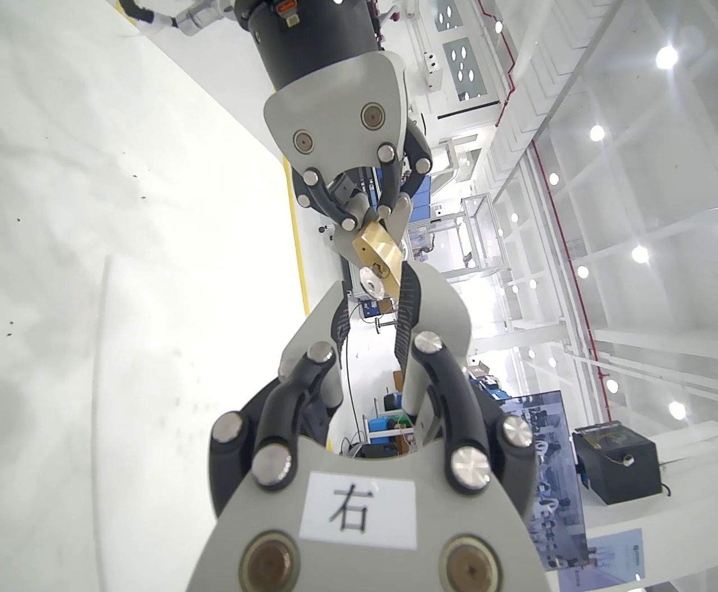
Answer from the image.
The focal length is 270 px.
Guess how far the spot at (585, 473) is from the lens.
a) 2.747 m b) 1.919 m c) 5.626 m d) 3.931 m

a)

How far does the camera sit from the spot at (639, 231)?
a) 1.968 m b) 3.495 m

b)

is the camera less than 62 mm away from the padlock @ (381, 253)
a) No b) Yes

a)

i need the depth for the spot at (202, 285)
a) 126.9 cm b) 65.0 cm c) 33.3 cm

c)

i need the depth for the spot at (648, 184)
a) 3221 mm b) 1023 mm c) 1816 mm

a)

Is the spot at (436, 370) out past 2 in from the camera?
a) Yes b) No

a)

